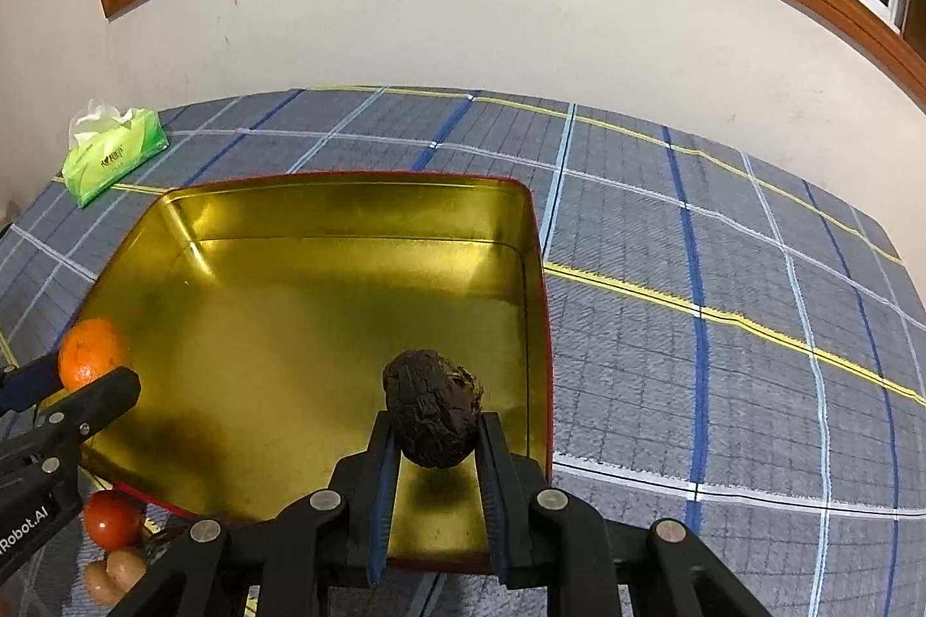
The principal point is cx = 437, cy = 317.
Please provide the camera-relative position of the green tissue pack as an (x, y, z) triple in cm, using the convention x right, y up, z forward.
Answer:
(-35.9, 19.8, 31.2)
